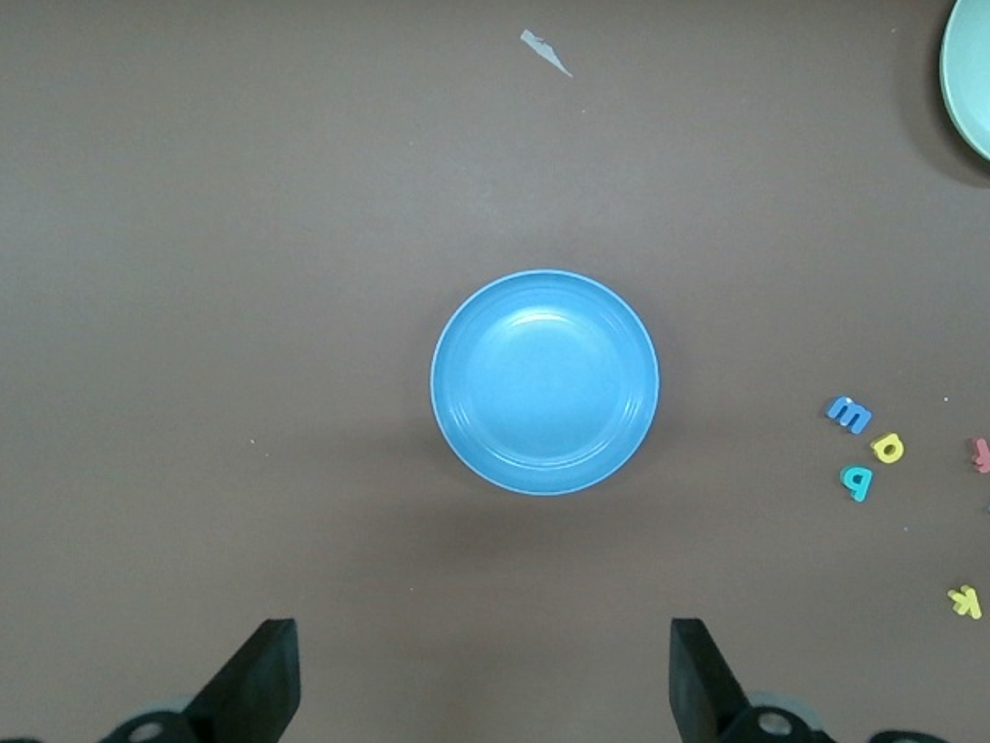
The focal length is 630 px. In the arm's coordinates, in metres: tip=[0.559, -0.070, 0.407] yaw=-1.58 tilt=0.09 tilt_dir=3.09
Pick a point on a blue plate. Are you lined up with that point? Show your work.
Blue plate: at (544, 370)
Going straight down, the gripper lands at: (516, 383)
Error right in the picture ≈ 0.026 m
Error up in the picture ≈ 0.011 m
Picture right, in the arm's axes = (cos(yaw), sin(yaw)) = (cos(-1.58), sin(-1.58)) = (-0.009, -1.000)
Picture up, in the arm's axes = (-sin(yaw), cos(yaw)) = (1.000, -0.009)
Move = error right * picture right + error up * picture up = 0.026 * (-0.009, -1.000) + 0.011 * (1.000, -0.009) = (0.011, -0.026) m
New position = tip + move = (0.559, -0.070) + (0.011, -0.026) = (0.570, -0.096) m
Length of the move = sqrt(0.011^2 + (-0.026)^2) = 0.028 m
Lined up (within 0.02 m)? 0.028 >= 0.02, so no
